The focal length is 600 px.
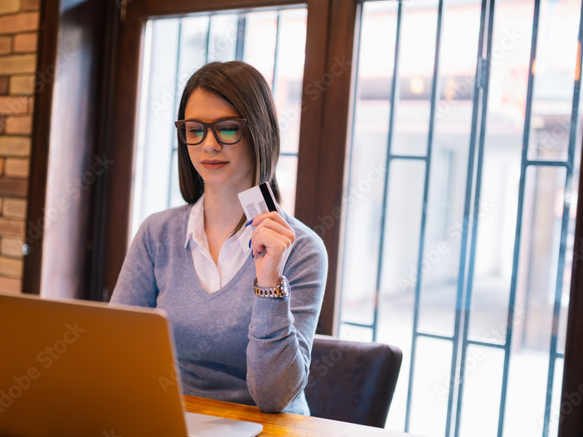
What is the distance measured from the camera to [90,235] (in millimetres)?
2449

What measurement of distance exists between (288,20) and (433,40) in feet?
1.75

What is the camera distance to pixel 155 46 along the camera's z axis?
95.4 inches

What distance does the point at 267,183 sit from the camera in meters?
1.24

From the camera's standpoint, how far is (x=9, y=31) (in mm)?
2391

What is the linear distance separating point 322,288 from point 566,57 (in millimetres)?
1071

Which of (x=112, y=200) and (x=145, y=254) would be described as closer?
(x=145, y=254)

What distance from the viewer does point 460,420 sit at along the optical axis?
1.95 metres

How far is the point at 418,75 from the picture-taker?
2005 mm

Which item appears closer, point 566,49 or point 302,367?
point 302,367

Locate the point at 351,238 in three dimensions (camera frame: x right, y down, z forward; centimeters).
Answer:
(20, 7, 209)

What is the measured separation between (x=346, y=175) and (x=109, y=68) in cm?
112

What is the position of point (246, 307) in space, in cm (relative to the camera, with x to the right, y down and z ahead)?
(-10, 20, 137)

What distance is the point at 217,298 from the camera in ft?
4.60

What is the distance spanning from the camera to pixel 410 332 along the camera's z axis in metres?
2.01

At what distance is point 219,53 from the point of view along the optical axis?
7.58ft

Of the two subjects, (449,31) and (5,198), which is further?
(5,198)

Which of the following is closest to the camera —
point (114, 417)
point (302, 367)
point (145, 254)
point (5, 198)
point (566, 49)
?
point (114, 417)

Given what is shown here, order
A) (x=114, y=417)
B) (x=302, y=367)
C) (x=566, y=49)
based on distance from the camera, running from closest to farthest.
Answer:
(x=114, y=417) < (x=302, y=367) < (x=566, y=49)

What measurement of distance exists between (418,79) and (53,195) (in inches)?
56.2

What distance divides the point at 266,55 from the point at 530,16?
0.89 metres

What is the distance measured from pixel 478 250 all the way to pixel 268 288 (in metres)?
0.95

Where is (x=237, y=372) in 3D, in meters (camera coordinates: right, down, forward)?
(-0.13, 0.36, 1.39)
